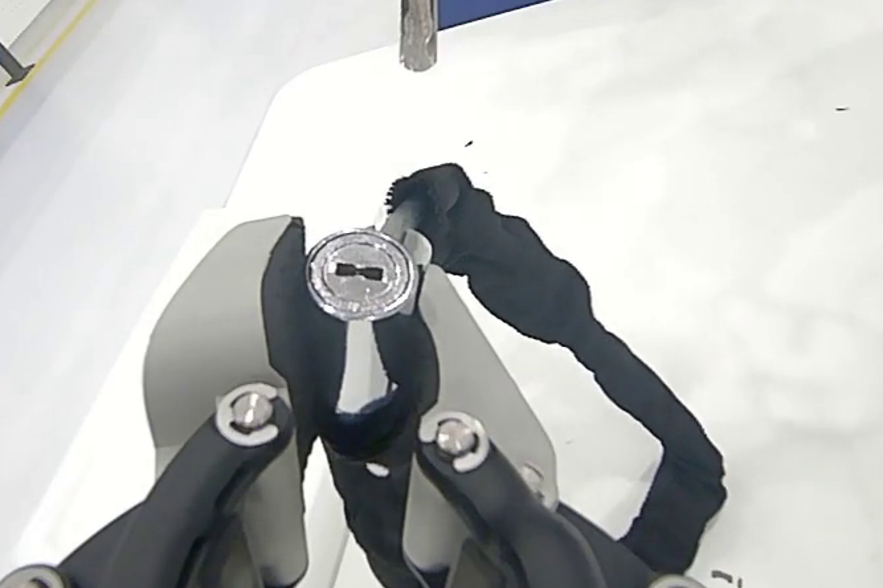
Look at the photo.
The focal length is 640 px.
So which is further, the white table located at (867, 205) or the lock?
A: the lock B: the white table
B
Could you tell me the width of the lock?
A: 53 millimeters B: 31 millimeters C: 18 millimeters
C
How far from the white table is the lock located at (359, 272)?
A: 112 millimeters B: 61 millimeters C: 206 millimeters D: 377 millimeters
D
